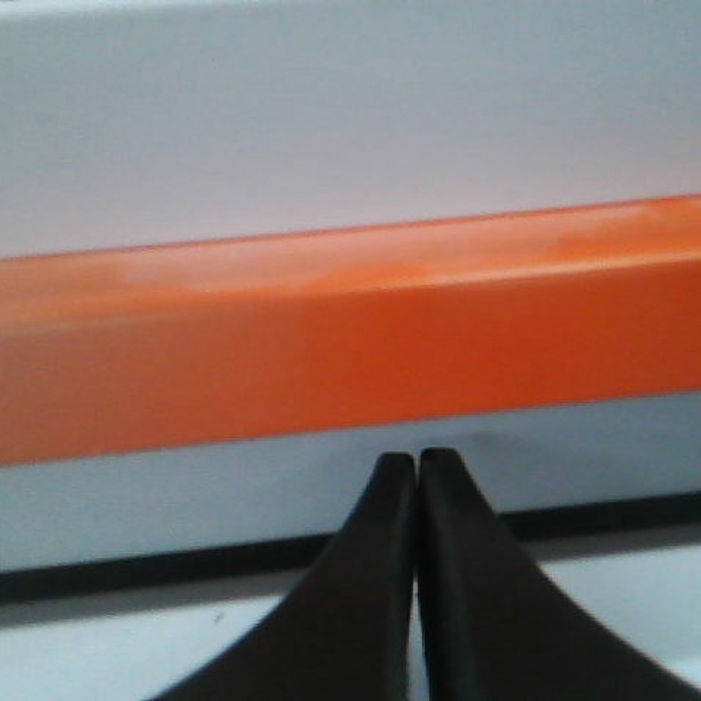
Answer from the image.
Operator: does the gripper need to shift left to line up with the orange bar
Reply YES or NO.
Robot: YES
Operator: Tell me whether the orange bar is above or below the gripper axis in the wrist view, and how far. Measure in mm. Count down as positive.
Robot: -33
Operator: Estimate the distance from the camera to the orange bar. Measure in mm.
Robot: 97
